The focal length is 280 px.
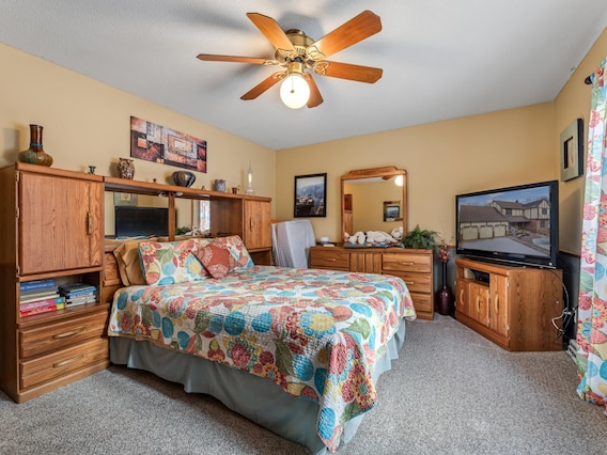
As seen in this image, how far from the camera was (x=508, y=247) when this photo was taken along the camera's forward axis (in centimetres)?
282

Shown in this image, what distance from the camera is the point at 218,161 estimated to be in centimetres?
381

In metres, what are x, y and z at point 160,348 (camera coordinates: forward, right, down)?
(2.05, -1.04, 0.89)

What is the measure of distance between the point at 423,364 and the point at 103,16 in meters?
3.36

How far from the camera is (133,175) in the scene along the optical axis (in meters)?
2.70

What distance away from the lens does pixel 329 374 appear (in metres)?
1.27

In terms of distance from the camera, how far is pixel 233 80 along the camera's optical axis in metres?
2.56

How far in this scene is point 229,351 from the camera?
165 cm

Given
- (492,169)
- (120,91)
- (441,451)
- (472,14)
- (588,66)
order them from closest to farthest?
(441,451)
(472,14)
(588,66)
(120,91)
(492,169)

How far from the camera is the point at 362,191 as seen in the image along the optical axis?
414 cm

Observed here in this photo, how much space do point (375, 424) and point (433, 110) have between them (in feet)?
10.4

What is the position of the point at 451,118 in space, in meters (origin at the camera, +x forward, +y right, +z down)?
(3.54, 1.86, -1.38)

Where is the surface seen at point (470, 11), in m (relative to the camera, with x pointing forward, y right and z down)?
(1.73, 1.03, -1.33)

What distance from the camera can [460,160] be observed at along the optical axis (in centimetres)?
357

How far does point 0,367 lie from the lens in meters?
1.99

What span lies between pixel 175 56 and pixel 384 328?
2529 mm

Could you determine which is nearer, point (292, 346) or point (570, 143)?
point (292, 346)

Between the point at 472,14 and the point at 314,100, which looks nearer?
the point at 472,14

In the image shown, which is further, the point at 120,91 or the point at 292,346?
the point at 120,91

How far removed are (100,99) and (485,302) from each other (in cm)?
418

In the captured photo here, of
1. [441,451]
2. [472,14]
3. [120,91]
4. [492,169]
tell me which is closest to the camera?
[441,451]

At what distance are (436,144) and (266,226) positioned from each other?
99.8 inches

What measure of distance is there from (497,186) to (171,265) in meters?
3.69
